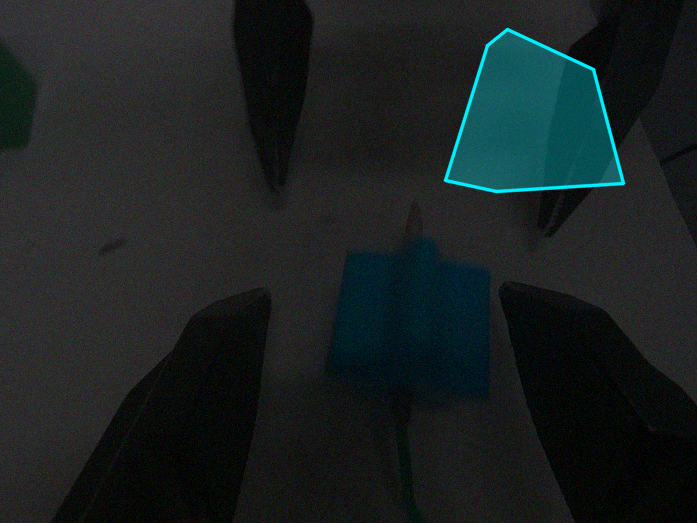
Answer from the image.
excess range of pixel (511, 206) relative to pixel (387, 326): 41mm
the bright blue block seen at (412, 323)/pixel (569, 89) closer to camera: the bright blue block seen at (412, 323)
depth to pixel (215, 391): 63mm
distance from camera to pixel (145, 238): 123mm
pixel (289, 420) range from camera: 98mm
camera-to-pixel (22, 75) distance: 141mm
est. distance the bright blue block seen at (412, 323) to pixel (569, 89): 77mm
